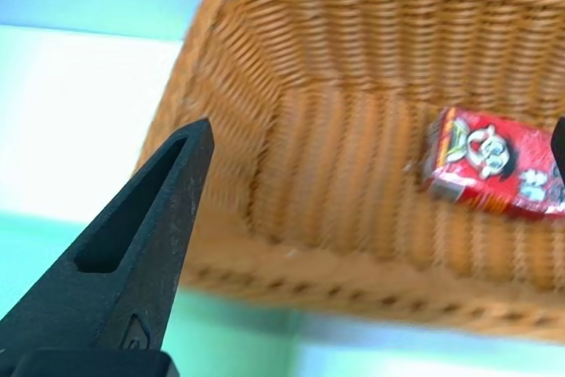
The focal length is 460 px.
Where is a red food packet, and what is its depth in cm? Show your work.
Position in the image: (490, 169)
Edges: (493, 211), (510, 119)
Size in the image = √((510 - 493)² + (211 - 119)²) = 94 px
Physical size ≈ 5.9 cm
Distance from the camera = focal length · physical size / size in the image = 460 · 5.9 / 94 = 28.9 cm
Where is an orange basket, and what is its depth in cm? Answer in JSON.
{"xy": [329, 54], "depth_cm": 32.6}
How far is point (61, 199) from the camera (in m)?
0.320
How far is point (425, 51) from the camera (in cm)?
31.0
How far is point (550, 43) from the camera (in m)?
0.289
